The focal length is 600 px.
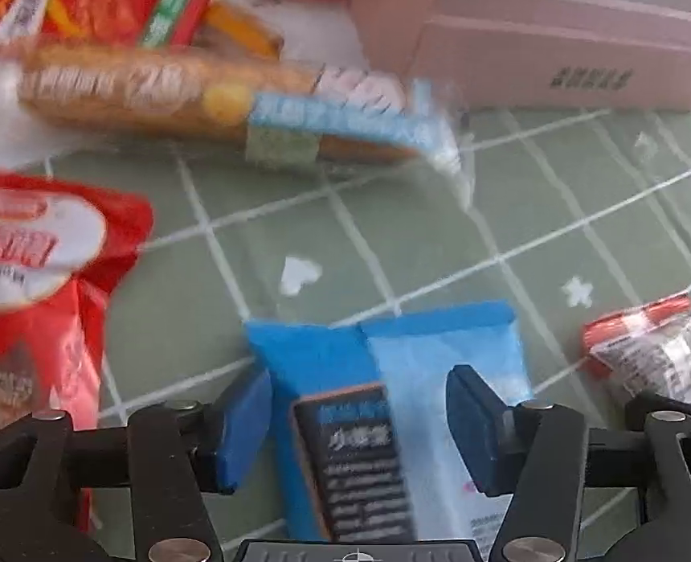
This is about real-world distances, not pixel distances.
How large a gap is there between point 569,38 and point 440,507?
18.8cm

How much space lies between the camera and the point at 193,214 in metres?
0.203

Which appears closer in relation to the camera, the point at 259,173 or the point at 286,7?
the point at 259,173

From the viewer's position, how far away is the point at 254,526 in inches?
6.35

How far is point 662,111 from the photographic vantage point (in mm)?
293

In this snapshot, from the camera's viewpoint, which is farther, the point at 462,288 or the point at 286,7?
the point at 286,7

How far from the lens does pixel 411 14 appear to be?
21.3 cm

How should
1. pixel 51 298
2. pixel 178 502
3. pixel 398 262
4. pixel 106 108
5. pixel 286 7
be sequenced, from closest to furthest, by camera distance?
pixel 178 502, pixel 51 298, pixel 106 108, pixel 398 262, pixel 286 7

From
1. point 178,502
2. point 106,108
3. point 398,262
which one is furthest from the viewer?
point 398,262

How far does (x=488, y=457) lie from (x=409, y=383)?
73 millimetres

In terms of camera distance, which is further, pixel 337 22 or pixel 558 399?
pixel 337 22

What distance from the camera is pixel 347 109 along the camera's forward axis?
0.197 meters

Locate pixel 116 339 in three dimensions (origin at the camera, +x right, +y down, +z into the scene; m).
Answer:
(-0.071, 0.019, 0.178)

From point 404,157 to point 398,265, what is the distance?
38mm

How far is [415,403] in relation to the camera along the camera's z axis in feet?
0.573

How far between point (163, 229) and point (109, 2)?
0.341 ft

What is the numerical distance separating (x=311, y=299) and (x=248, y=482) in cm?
6.3

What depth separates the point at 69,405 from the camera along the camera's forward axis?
15.0 centimetres

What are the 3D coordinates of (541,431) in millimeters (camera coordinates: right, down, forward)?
(31, 25, 92)

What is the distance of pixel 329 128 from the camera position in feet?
0.636

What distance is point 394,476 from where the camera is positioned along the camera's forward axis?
0.532 feet

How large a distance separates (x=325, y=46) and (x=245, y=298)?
0.129 m

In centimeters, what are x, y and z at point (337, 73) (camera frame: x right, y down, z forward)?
(-0.3, -7.2, 20.2)
